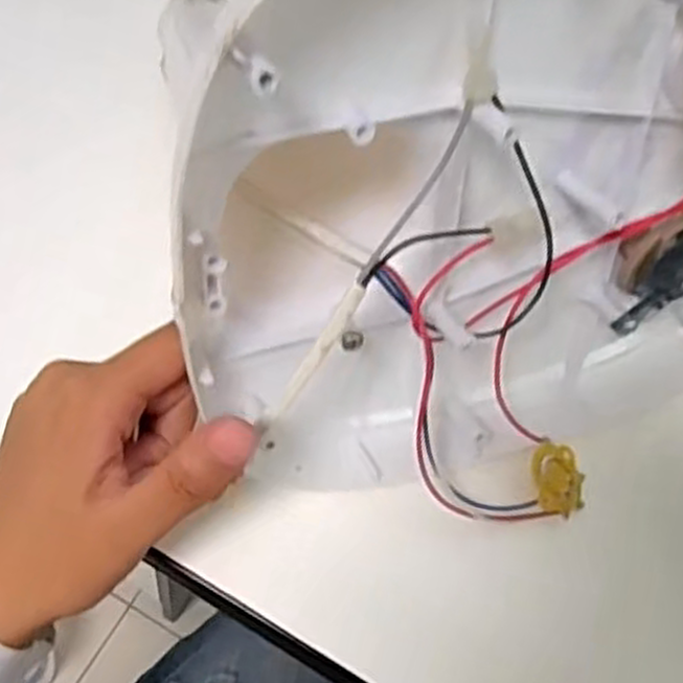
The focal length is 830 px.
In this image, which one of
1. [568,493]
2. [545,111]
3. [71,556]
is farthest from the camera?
[568,493]

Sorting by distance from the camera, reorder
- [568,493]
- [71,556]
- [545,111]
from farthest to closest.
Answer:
[568,493], [545,111], [71,556]

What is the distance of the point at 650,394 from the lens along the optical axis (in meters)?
0.35

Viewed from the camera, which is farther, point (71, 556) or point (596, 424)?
point (596, 424)

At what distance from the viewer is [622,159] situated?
0.990 feet

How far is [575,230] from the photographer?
30.4 cm

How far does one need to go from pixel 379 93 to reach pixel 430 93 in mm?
15

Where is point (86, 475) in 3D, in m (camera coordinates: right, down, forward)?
(-0.078, 0.041, 0.244)

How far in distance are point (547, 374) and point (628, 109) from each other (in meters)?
0.10

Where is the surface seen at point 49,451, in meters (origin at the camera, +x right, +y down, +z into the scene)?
(-0.092, 0.035, 0.250)

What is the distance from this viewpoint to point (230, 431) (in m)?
0.23

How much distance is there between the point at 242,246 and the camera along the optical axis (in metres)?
0.29

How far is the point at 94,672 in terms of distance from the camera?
0.93m

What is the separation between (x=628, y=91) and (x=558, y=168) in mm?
28

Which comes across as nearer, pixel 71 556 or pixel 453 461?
pixel 71 556

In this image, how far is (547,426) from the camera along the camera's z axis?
345 millimetres

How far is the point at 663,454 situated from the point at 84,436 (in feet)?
0.75

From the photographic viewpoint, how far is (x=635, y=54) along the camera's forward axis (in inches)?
10.99

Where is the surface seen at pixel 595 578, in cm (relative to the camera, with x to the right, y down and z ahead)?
(9.8, 9.5, 34.1)

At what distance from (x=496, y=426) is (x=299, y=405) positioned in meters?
0.08

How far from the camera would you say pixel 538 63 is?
0.26 metres

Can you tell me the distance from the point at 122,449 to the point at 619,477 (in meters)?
0.20
